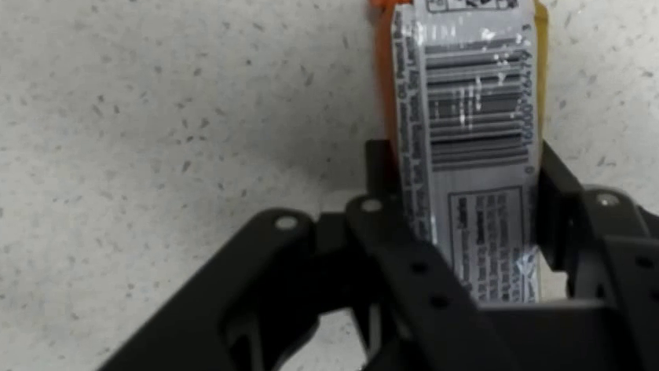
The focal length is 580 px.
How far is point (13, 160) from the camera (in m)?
0.189
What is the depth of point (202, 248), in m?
0.193
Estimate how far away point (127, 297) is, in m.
0.200
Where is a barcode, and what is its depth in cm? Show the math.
Location: (481, 94)
Edge pixels: (477, 43), (485, 167)
Size in the image = sqrt((485 - 477)**2 + (167 - 43)**2) = 124 px
Real size ~ 3.1 cm
Distance = focal length * real size / size in the image = 580 * 3.1 / 124 = 14.5 cm
